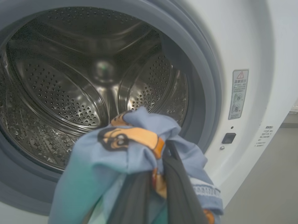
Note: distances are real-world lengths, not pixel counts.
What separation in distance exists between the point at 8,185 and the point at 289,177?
1.278 meters

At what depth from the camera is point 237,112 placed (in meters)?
0.236

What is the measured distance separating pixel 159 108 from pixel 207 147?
35.1 centimetres

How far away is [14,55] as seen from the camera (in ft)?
1.398

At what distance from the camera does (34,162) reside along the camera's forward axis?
0.272 metres

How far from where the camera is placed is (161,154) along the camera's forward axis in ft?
0.253

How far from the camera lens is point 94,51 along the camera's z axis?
45.9cm

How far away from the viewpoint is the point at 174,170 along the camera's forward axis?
0.229ft

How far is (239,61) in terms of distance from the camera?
0.193 metres

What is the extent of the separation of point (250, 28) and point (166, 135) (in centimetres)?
17.7

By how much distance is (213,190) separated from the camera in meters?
0.093

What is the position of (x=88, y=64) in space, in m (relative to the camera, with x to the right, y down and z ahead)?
(-0.182, -0.139, 0.480)

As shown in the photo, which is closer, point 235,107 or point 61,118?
point 235,107

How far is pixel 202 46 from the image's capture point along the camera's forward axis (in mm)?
169

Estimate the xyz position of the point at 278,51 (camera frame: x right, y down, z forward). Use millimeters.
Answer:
(161, -76, 179)

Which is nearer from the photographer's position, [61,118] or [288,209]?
[61,118]

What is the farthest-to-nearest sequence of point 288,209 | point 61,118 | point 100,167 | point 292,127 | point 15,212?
1. point 292,127
2. point 288,209
3. point 61,118
4. point 15,212
5. point 100,167

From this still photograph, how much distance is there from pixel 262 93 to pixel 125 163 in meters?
0.239

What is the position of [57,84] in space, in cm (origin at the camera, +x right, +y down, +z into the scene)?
(-27.8, -8.3, 48.8)

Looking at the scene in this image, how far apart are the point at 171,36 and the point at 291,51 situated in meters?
0.165

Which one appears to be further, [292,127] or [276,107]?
[292,127]

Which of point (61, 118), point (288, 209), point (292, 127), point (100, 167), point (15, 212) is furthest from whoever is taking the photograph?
point (292, 127)
